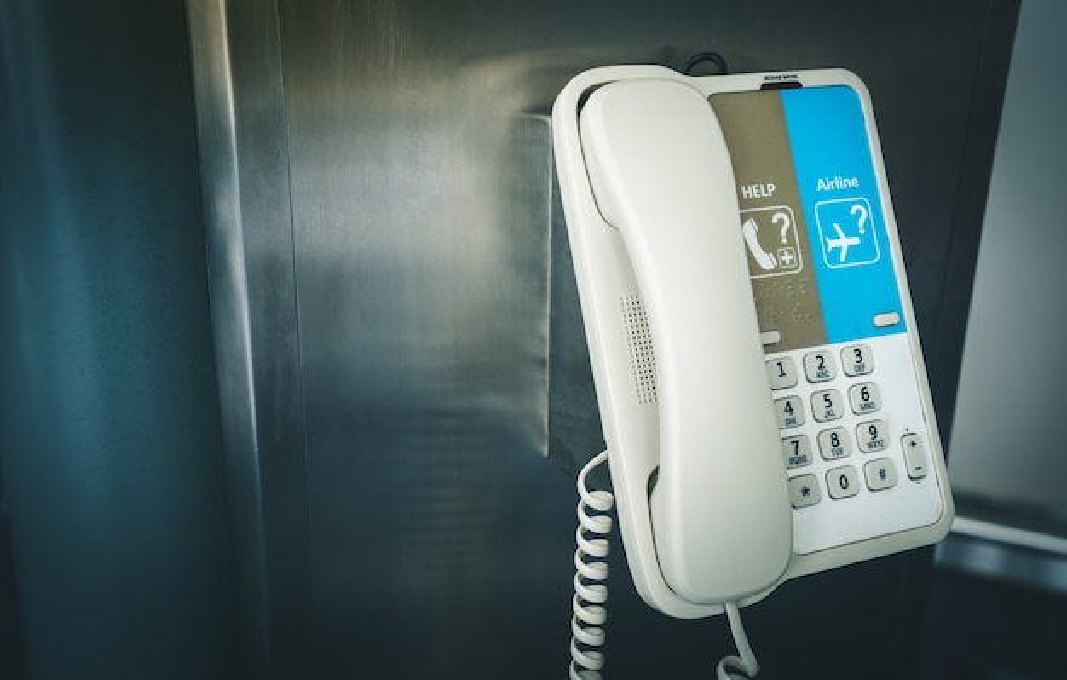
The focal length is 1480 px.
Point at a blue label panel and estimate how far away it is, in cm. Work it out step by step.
Pixel: (842, 212)
Opposite edges: (818, 89), (866, 334)
Apparent span = √((866 - 818)² + (334 - 89)²) = 250 px
True span ≈ 10.4 cm
Depth = focal length × true span / apparent span = 1480 × 10.4 / 250 = 61.6 cm
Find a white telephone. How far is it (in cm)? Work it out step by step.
Pixel: (747, 328)
Opposite edges: (691, 77), (798, 573)
Apparent span = √((798 - 691)² + (573 - 77)²) = 507 px
True span ≈ 19.4 cm
Depth = focal length × true span / apparent span = 1480 × 19.4 / 507 = 56.6 cm
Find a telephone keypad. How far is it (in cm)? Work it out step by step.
Pixel: (841, 425)
Opposite edges: (803, 351), (880, 493)
Apparent span = √((880 - 803)² + (493 - 351)²) = 162 px
True span ≈ 6.5 cm
Depth = focal length × true span / apparent span = 1480 × 6.5 / 162 = 59.4 cm
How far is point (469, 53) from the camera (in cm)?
59.6
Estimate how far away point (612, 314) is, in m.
0.565
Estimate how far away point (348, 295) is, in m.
0.595
